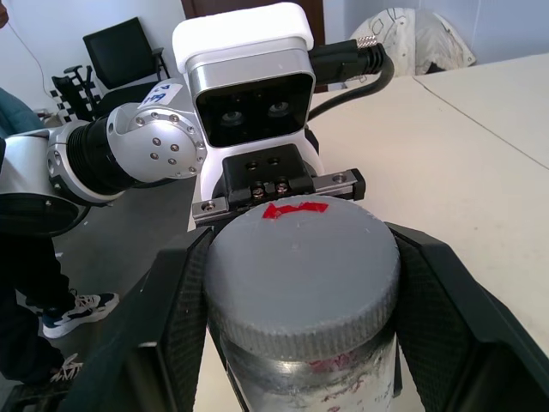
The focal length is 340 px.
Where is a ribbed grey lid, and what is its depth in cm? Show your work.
Pixel: (302, 283)
Opposite edges: (206, 278), (397, 278)
Span in the image = 397 - 206 = 191 px
Actual span ≈ 4.5 cm
Distance = focal length × actual span / span in the image = 340 × 4.5 / 191 = 8.0 cm
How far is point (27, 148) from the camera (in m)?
0.240
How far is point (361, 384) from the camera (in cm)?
7.8
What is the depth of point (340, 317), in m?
0.069
